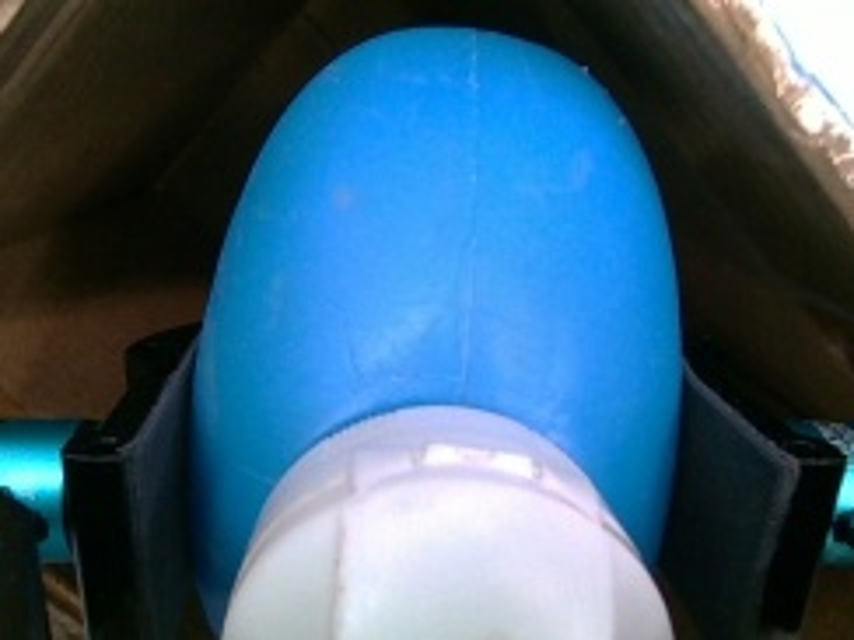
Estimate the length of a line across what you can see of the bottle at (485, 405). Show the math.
True size: about 5.7 cm
Edges: (194, 405), (677, 405)
Size in pixels = 677 - 194 = 483 px
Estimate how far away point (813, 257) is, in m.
0.087
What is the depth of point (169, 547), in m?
0.085
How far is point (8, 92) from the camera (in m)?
0.085
